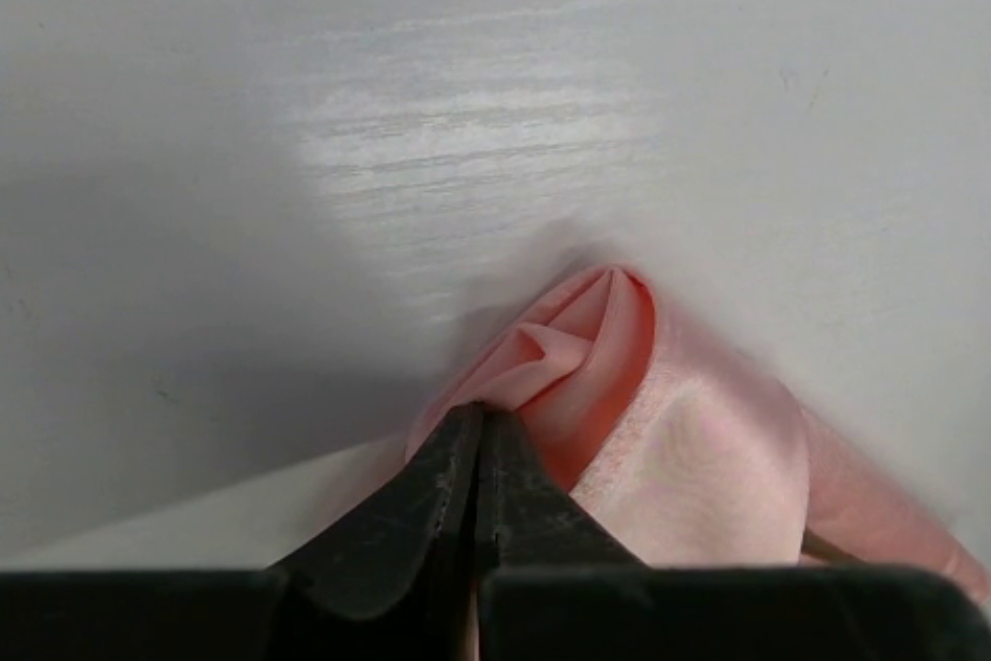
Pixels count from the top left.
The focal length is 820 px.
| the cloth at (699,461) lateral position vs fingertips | 4.1 centimeters right |
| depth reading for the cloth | 15.9 centimeters |
